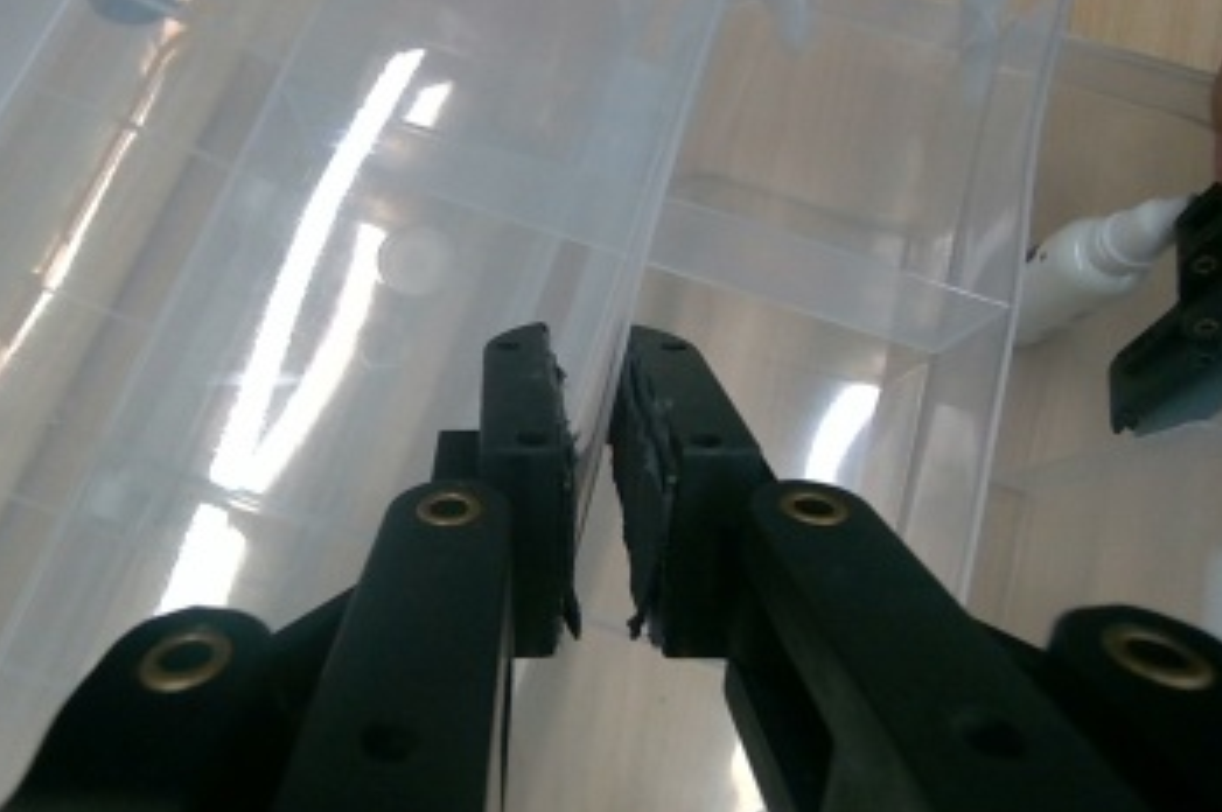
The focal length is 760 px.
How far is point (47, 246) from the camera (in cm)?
30.9
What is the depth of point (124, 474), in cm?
28.9
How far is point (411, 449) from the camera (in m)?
0.29
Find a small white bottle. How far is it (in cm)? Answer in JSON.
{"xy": [1087, 264], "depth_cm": 24.9}
